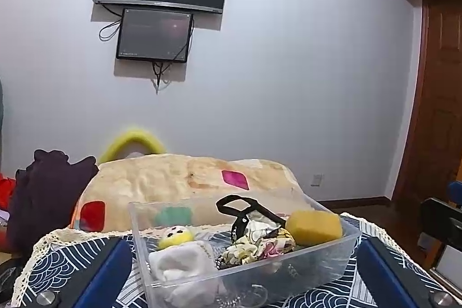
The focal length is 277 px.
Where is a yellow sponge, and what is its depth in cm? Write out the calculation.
Pixel: (315, 226)
Opposite edges: (310, 210), (317, 245)
Span in pixels = √((317 − 310)² + (245 − 210)²) = 36 px
True span ≈ 4.0 cm
Distance = focal length × true span / span in pixels = 277 × 4.0 / 36 = 30.8 cm
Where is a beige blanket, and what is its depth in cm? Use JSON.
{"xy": [196, 181], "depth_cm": 80.5}
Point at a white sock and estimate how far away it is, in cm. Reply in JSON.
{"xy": [184, 267], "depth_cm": 24.6}
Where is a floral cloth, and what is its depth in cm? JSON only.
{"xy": [259, 247], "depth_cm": 26.4}
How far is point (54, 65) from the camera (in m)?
1.219
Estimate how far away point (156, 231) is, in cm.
37.5
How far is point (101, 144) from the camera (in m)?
1.457
